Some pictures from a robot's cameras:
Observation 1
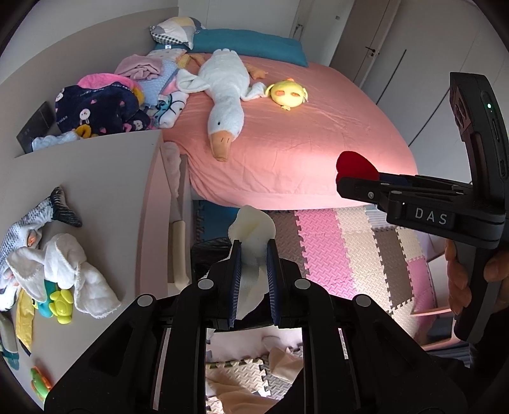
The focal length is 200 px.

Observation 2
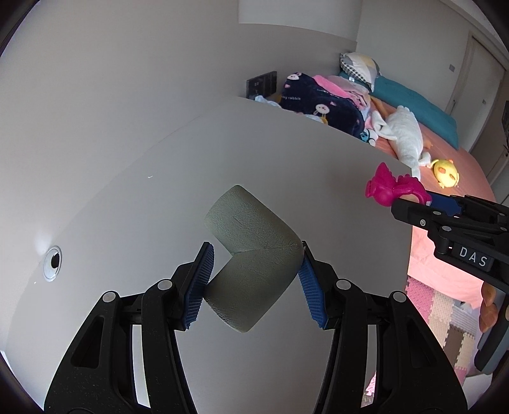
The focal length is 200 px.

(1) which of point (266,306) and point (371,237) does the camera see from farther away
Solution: Point (371,237)
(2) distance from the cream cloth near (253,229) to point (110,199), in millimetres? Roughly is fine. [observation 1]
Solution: 216mm
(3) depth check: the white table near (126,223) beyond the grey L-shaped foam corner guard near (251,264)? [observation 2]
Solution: Yes
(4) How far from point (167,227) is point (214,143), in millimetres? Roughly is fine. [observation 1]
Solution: 387mm
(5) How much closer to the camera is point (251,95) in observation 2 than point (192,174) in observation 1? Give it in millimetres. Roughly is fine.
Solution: 226mm
